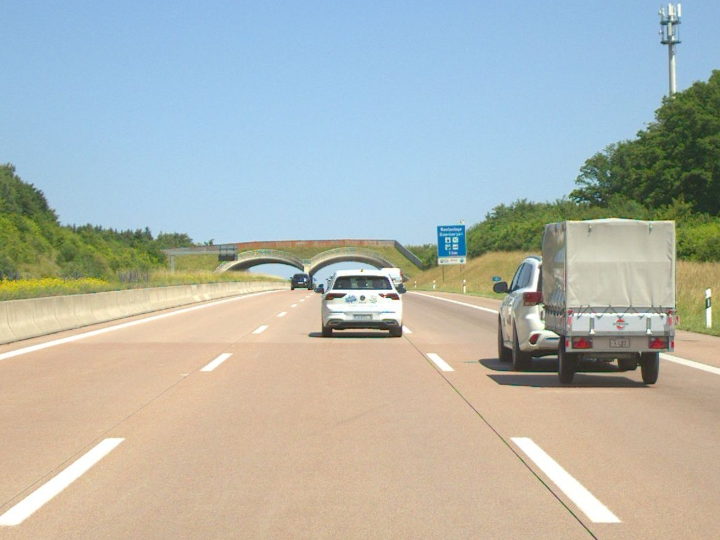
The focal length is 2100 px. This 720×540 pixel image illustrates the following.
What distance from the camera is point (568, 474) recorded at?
15.4m

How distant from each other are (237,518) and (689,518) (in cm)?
274

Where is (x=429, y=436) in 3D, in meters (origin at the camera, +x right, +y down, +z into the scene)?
(0.61, 1.47, 18.56)

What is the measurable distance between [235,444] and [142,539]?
6.00 metres

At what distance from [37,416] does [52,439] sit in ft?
9.65

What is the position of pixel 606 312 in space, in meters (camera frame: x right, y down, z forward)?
(2.89, 0.49, 24.54)

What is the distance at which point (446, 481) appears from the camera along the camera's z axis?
14817 millimetres

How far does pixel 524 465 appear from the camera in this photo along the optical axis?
16.0 meters

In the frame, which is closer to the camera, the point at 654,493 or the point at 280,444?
the point at 654,493

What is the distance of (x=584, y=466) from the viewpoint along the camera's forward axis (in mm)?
15883

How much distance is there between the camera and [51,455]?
54.8 feet

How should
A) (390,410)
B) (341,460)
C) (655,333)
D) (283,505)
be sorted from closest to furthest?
(283,505) → (341,460) → (390,410) → (655,333)

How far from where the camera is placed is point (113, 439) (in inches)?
722

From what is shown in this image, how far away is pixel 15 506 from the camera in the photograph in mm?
13213

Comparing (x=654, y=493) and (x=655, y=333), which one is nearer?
(x=654, y=493)

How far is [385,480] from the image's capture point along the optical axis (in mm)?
14827

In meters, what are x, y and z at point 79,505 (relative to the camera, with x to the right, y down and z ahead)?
(-1.77, 1.48, 13.27)

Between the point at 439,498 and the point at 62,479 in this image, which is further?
the point at 62,479

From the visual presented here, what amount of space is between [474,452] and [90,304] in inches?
1433

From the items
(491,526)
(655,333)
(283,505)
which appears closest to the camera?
(491,526)

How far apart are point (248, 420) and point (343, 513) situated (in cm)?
748

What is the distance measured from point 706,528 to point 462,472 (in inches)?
133

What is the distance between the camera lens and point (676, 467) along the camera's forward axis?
15.8m
